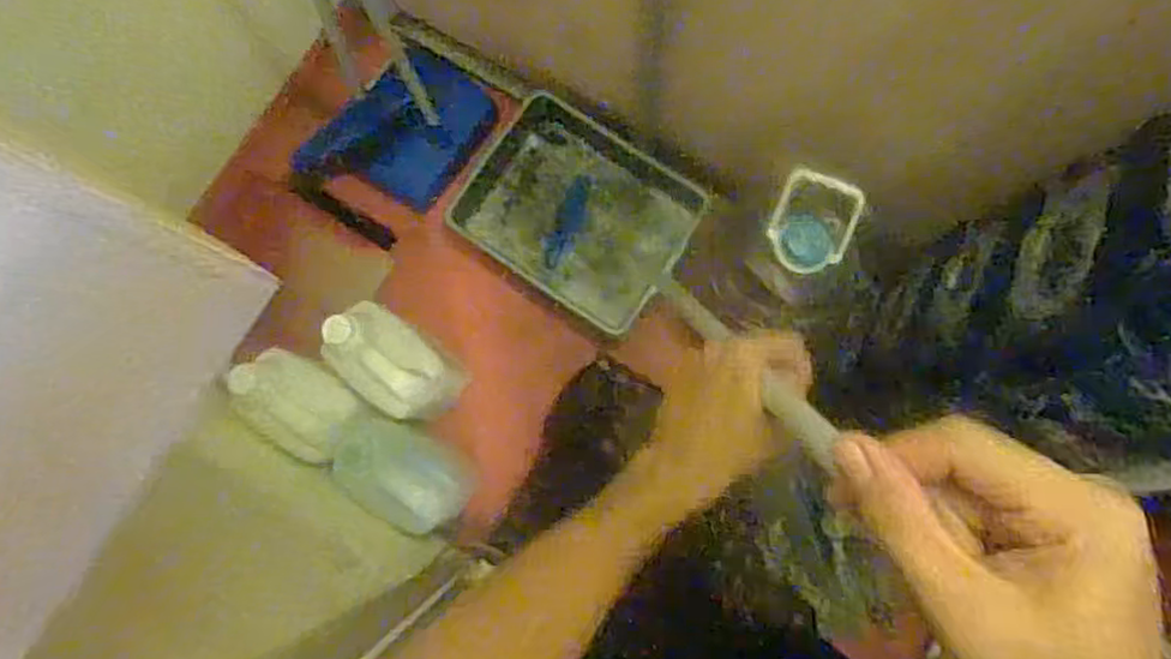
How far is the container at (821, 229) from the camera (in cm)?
111.8
